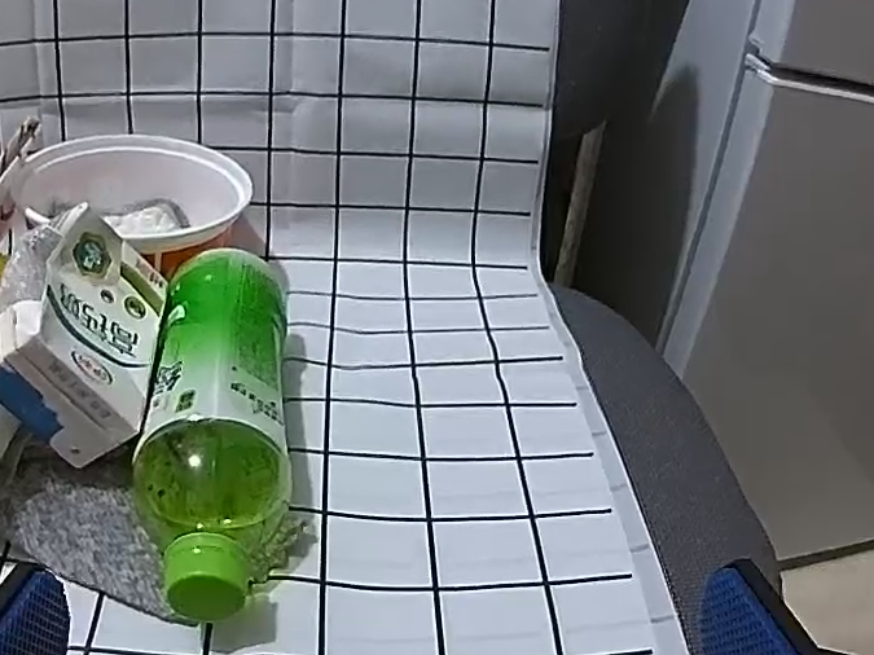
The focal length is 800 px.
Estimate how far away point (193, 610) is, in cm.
27.4
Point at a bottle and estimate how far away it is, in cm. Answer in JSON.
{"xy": [210, 460], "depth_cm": 30.7}
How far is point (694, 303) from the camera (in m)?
0.632
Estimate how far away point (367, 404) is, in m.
0.419
